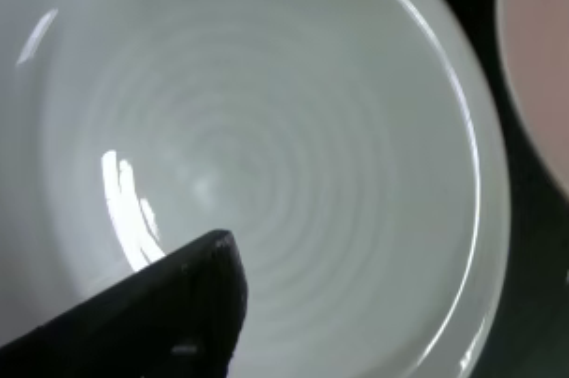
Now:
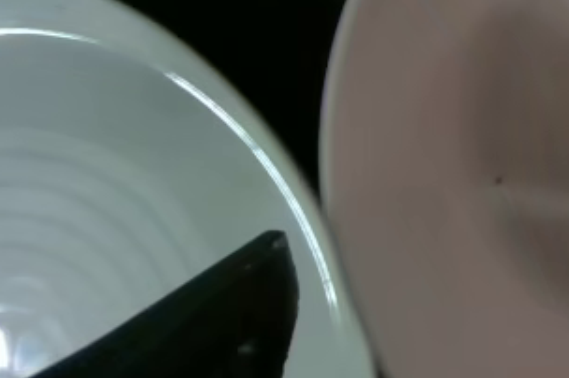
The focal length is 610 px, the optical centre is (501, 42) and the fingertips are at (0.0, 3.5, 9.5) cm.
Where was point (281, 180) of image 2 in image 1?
[435, 38]
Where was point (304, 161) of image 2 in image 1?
[470, 31]
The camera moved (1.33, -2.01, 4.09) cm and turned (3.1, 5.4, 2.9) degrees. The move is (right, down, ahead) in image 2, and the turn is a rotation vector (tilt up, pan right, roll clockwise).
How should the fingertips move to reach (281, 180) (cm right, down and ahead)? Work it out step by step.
Same point in image 1: (435, 38)
Lens distortion: small
Without the rotation = (435, 38) rotated by (-3.1, -5.4, -2.9) degrees = (377, 76)
Parallax in y = 76 - 180 = -104 px
Pixels from centre = 76 - 42 = 34 px
Depth = (focal length * move down - pixels from centre * move ahead) / parallax = (610 * (-2.01) - 34 * 4.09) / (-104) = (-1226.1 - 139.06) / (-104) = -1365.16 / (-104) = 13.1 cm
Right of the camera = (x - centre x) * depth / focal length = (281 - 501) * 13.1 / 610 = -4.7 cm
Down from the camera = (y - centre y) * depth / focal length = (180 - 42) * 13.1 / 610 = 3.0 cm
Offset = (right, down, depth) - fingertips = (-4.7, 3.0, 13.1) - (0.0, 3.5, 9.5) = (-4.7, -0.5, 3.6) cm
Would closing now pinch that exact spot? no
